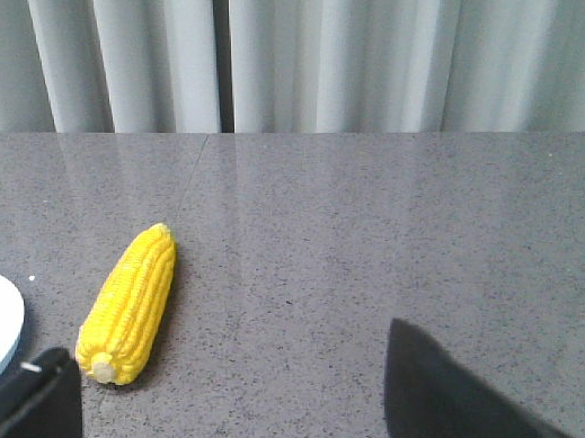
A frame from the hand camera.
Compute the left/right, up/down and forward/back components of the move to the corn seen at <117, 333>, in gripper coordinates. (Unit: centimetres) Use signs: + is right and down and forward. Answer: -7.6, 12.2, 22.3
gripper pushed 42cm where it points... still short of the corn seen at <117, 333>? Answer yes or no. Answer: No.
